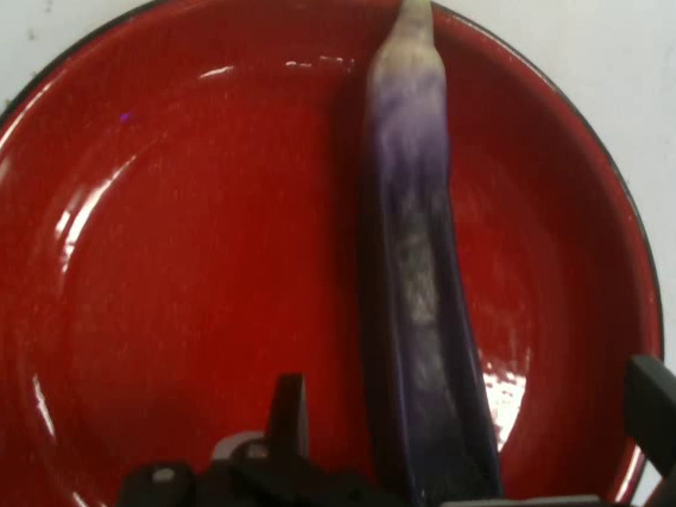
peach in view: No.
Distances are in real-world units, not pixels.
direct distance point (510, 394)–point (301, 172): 12 centimeters.
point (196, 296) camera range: 27 centimeters.
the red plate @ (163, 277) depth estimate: 27 centimeters.
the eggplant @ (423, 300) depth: 25 centimeters.
